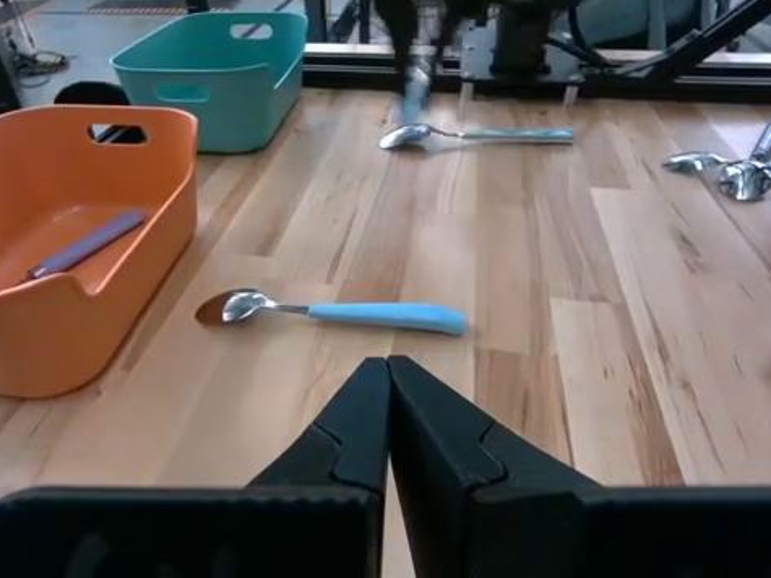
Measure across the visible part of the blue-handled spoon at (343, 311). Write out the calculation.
Real span ≈ 15.4 cm
Edge pixels: (202, 305), (465, 317)
Apparent span = sqrt((465 - 202)^2 + (317 - 305)^2) = 263 px
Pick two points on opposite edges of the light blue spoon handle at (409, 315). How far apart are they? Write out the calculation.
Real span ≈ 8.2 cm
Edge pixels: (317, 305), (464, 321)
Apparent span = sqrt((464 - 317)^2 + (321 - 305)^2) = 148 px
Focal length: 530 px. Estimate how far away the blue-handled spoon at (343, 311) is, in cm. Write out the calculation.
Distance = focal length * real span / apparent span = 530 * 15.4 / 263 = 31.0 cm
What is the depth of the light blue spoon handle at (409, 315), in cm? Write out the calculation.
Distance = focal length * real span / apparent span = 530 * 8.2 / 148 = 29.4 cm
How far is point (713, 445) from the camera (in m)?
0.232
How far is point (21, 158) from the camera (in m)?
0.364
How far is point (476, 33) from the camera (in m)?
0.640
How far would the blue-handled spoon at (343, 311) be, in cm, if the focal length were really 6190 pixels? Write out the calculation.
Distance = focal length * real span / apparent span = 6190 * 15.4 / 263 = 362.5 cm
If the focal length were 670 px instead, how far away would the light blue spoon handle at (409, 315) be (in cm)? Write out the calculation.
Distance = focal length * real span / apparent span = 670 * 8.2 / 148 = 37.1 cm
